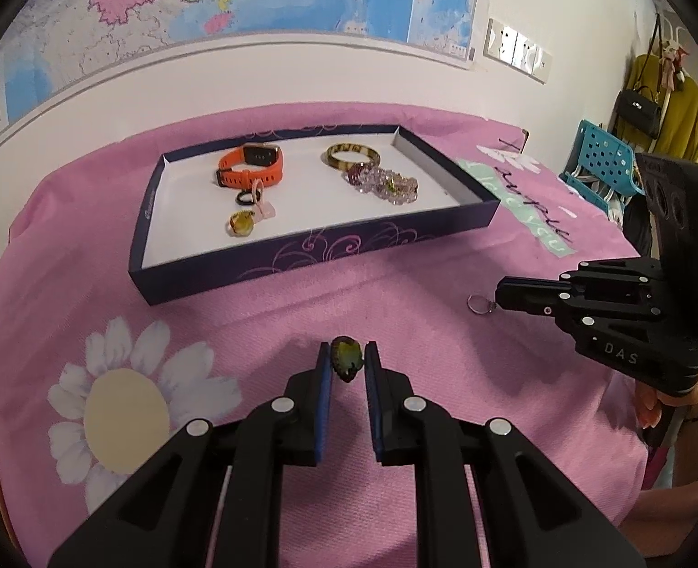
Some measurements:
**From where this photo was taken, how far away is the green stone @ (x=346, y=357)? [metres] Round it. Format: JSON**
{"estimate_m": 0.13}

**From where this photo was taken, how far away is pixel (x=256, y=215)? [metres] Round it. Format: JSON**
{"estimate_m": 0.21}

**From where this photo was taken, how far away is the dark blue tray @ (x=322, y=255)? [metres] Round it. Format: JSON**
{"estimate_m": 0.19}

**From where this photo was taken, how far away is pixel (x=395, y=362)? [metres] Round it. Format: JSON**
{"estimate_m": 0.15}

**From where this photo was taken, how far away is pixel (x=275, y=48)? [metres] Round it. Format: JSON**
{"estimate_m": 0.26}

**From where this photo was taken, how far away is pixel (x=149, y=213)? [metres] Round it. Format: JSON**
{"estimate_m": 0.18}

